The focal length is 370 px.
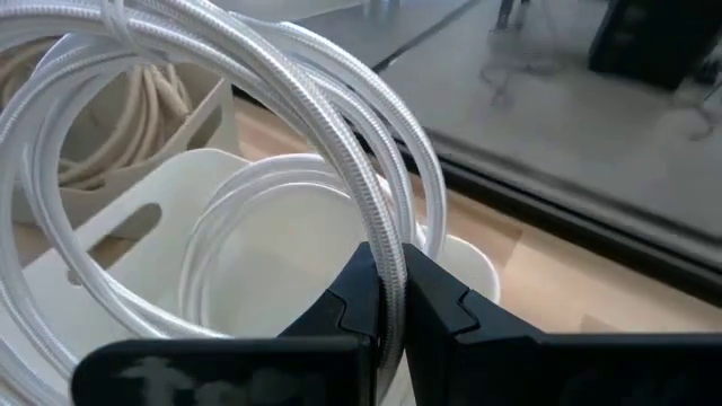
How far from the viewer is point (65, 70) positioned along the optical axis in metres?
0.094

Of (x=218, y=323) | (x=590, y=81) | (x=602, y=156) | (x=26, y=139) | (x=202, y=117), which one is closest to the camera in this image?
(x=26, y=139)

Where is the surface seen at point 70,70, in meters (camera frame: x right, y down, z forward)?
(-0.075, -0.034, 0.094)

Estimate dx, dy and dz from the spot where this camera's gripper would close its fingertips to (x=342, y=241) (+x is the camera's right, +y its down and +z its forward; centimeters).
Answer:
(-2.2, 0.7, 12.5)

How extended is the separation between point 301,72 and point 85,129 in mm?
281

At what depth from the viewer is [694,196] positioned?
4.685ft

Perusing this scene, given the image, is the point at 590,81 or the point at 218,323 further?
the point at 590,81

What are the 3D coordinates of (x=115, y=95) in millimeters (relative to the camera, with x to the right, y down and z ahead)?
(-174, -76, 259)

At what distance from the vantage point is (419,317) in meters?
0.080

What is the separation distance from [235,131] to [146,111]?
7.0 centimetres

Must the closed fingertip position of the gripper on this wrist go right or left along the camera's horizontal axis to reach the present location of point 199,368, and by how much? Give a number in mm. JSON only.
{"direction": "left", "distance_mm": 26}

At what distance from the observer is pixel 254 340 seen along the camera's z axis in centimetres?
3.5

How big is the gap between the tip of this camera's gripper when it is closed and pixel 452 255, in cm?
6.9

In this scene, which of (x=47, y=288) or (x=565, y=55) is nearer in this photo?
(x=47, y=288)

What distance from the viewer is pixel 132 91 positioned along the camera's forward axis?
9.73 inches

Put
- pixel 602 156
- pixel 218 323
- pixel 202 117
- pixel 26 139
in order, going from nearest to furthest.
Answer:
pixel 26 139, pixel 218 323, pixel 202 117, pixel 602 156

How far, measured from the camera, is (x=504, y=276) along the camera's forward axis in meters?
0.255

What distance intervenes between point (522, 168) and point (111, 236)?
1534mm

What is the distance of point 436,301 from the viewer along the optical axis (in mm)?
72

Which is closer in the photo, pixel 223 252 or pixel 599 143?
pixel 223 252

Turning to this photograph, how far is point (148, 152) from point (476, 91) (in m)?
1.998

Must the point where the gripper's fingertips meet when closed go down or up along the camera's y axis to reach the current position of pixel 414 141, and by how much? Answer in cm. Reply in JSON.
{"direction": "up", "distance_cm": 3.6}

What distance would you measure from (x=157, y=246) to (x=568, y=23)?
3087mm

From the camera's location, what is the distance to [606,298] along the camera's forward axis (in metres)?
0.243

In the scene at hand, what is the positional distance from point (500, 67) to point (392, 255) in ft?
7.919

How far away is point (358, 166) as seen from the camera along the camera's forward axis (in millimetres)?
78

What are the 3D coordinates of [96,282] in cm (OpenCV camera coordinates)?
(-9.4, 2.9, 13.0)
